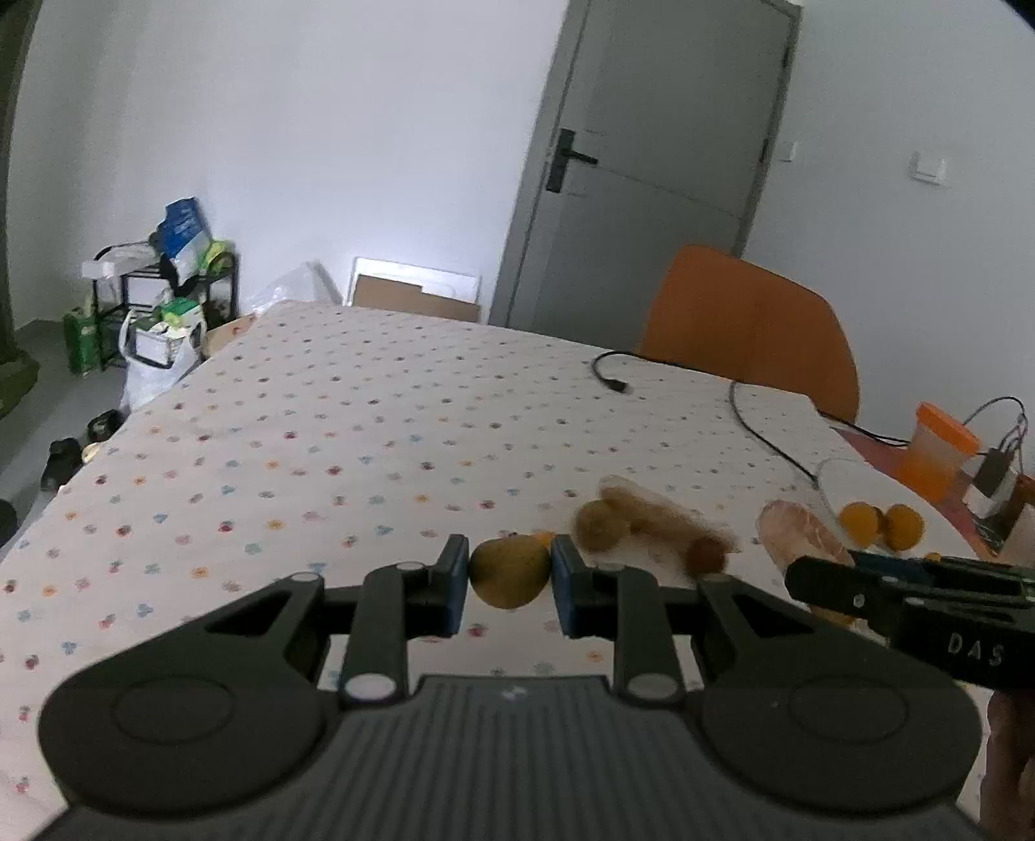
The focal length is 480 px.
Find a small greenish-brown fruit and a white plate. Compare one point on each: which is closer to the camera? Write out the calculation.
Small greenish-brown fruit: at (508, 570), depth ≈ 13.8 cm
White plate: at (846, 480), depth ≈ 35.0 cm
Comparison: 13.8 < 35.0
Closer to the camera: small greenish-brown fruit
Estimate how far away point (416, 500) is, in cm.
26.0
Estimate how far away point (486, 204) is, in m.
1.54
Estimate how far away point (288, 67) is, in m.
1.19
